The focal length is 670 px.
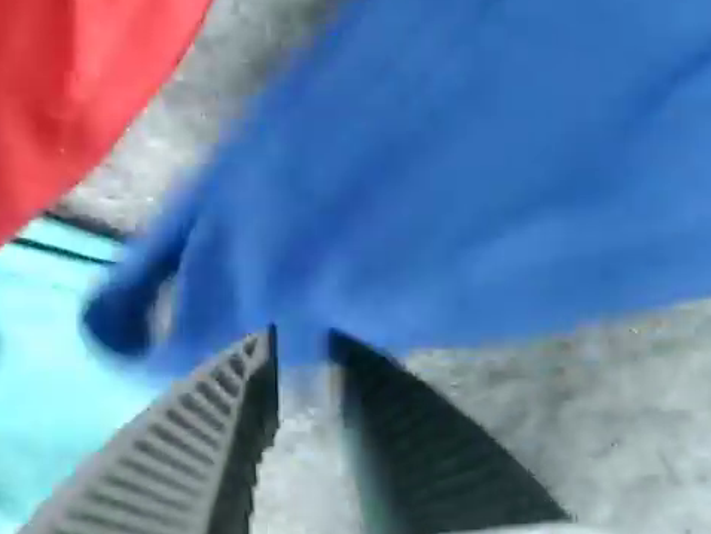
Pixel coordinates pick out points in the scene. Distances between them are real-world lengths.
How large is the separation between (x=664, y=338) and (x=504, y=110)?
0.089m

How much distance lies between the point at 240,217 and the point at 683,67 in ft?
0.371

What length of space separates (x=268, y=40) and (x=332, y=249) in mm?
54

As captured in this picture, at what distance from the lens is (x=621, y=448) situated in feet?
0.729

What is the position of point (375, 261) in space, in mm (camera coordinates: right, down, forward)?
(5, -2, 176)

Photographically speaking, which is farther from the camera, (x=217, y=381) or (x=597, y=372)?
(x=597, y=372)

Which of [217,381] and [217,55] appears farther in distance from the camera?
[217,55]

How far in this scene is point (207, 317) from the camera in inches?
6.77

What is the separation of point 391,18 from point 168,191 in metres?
0.069

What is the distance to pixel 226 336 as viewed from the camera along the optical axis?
0.176 m

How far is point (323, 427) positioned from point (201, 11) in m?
0.126

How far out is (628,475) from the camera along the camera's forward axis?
0.228 m

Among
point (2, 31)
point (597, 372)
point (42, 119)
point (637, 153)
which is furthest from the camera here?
point (597, 372)

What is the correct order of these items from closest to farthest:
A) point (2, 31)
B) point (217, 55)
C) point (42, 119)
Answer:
1. point (2, 31)
2. point (42, 119)
3. point (217, 55)

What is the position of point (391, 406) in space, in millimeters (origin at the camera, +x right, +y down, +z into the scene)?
(6, 22, 107)

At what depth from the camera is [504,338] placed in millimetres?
197

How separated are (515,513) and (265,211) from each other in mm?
101

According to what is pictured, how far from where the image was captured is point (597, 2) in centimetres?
15.3

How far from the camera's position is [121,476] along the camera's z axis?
89 mm

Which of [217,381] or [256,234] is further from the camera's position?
[256,234]

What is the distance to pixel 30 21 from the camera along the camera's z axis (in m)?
0.113

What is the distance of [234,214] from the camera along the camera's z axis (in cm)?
16.3

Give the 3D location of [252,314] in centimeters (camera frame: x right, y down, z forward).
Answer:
(-2.7, 1.2, 17.6)
